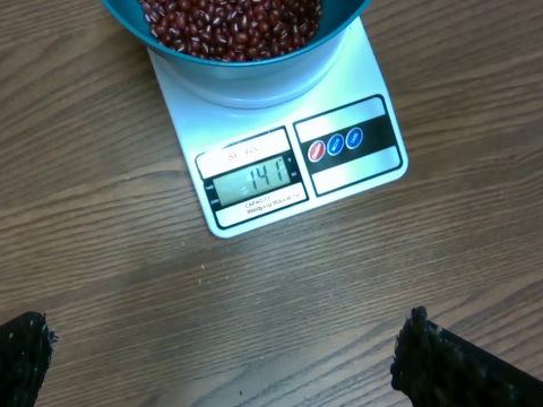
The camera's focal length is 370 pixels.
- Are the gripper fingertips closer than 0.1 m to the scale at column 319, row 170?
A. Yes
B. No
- B
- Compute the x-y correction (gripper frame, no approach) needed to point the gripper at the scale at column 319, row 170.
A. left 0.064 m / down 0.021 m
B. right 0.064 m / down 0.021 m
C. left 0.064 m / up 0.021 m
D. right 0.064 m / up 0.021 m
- B
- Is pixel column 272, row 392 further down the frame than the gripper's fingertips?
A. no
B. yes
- B
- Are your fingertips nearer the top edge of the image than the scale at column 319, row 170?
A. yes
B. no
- B
